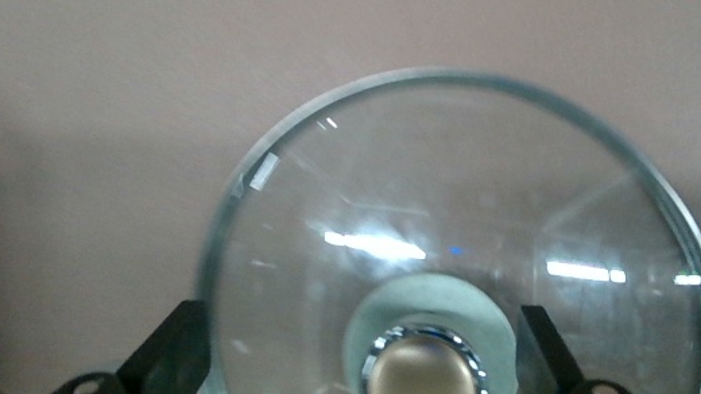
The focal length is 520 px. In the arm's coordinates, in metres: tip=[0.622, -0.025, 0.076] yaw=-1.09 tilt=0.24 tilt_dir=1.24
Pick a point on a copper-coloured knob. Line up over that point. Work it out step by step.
Copper-coloured knob: pixel (425, 387)
Spot straight below the gripper: (388, 301)
Offset right in the picture ≈ 0.017 m
Offset up in the picture ≈ -0.024 m
Picture right, in the arm's axes = (cos(yaw), sin(yaw)) = (cos(-1.09), sin(-1.09)) = (0.462, -0.887)
Picture up, in the arm's axes = (-sin(yaw), cos(yaw)) = (0.887, 0.462)
Move = offset right * picture right + offset up * picture up = 0.017 * (0.462, -0.887) + (-0.024) * (0.887, 0.462) = (-0.013, -0.026) m
New position = tip + move = (0.622, -0.025) + (-0.013, -0.026) = (0.609, -0.051) m
Length of the move = sqrt((-0.013)^2 + (-0.026)^2) = 0.029 m
Already lined up (within 0.02 m)? 0.029 >= 0.02, so no
